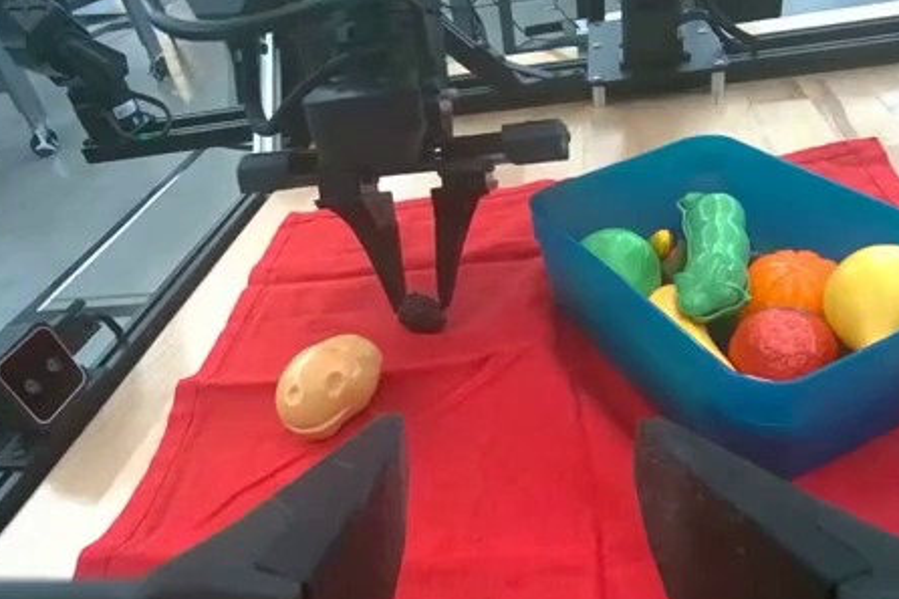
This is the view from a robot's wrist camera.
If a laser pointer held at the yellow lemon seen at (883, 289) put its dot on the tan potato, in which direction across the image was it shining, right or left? left
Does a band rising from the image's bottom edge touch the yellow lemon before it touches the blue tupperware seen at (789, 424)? no
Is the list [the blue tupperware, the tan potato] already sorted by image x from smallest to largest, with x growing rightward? no
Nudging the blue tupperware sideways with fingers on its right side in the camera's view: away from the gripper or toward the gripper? toward the gripper
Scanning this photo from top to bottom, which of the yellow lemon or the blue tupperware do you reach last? the blue tupperware
